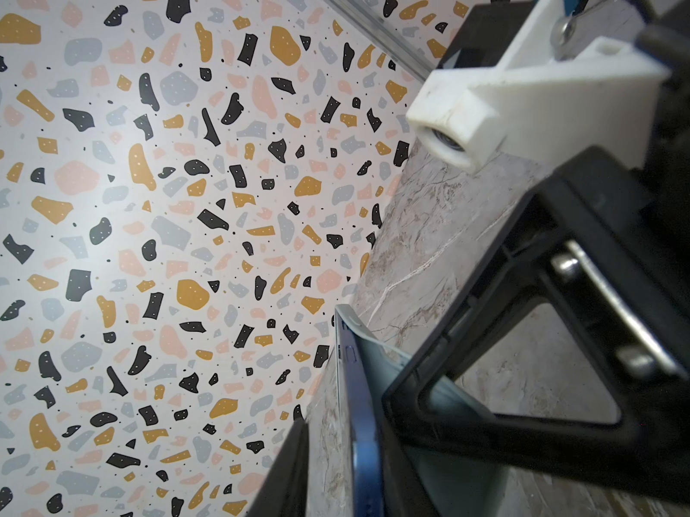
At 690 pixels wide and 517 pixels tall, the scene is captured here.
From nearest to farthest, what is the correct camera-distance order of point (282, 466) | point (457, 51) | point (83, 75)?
point (282, 466) < point (457, 51) < point (83, 75)

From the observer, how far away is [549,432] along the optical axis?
64mm

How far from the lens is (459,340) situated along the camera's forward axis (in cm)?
8.2

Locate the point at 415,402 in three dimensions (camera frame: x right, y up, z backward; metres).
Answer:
(0.022, -0.042, -0.089)

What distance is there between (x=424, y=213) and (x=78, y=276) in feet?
2.104

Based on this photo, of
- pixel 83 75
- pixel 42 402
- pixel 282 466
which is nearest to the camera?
pixel 282 466

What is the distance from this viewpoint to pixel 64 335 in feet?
1.698

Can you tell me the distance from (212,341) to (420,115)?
62.9cm

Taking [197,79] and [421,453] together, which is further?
[197,79]

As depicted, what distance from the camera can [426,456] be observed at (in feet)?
0.281

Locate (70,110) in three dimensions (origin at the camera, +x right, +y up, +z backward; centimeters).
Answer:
(-45.6, 23.0, -48.3)

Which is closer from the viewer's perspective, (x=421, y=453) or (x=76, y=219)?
(x=421, y=453)

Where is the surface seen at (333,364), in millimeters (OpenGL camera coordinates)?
(-28, -229, -660)

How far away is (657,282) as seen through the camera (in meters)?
0.054

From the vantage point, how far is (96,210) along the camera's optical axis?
0.513m

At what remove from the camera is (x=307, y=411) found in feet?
2.291

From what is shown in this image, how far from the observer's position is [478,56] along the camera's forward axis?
4.12 inches

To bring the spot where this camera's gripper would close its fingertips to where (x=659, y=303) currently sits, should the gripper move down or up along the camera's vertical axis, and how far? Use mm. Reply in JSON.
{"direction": "up", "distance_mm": 46}

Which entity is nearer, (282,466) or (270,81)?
(282,466)

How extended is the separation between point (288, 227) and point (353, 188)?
0.176m

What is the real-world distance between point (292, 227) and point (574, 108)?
58.8 centimetres

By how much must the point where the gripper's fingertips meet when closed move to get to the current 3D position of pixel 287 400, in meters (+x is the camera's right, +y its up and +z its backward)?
(-0.138, -0.270, -0.598)

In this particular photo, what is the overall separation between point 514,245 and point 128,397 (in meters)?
0.736

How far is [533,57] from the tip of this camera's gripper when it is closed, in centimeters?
13.0

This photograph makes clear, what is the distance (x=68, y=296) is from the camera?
514mm

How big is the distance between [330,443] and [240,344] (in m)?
0.270

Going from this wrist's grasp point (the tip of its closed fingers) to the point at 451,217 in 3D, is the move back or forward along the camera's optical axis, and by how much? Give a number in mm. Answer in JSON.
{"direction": "forward", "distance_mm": 387}
